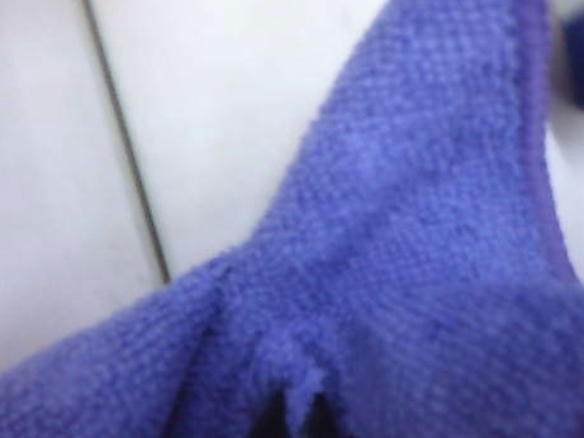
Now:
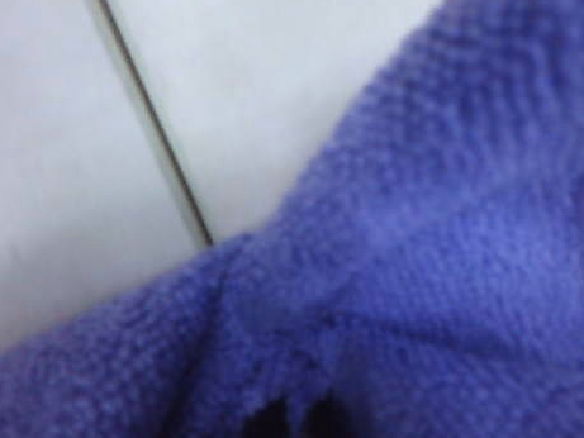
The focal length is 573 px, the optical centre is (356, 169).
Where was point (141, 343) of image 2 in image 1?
moved
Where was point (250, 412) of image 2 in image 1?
moved
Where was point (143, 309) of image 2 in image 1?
moved
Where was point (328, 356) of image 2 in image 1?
moved
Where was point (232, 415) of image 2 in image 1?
moved
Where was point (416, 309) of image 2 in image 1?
moved
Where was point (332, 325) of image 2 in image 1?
moved
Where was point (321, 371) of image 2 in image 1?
moved
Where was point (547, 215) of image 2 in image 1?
moved
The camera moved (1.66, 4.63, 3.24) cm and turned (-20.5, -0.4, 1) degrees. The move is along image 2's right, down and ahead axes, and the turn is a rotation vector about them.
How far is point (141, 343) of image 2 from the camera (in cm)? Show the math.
Same point in image 1: it moved, so can't triangulate
Depth ≈ 7.9 cm
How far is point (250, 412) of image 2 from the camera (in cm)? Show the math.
Same point in image 1: it moved, so can't triangulate
Depth ≈ 8.8 cm
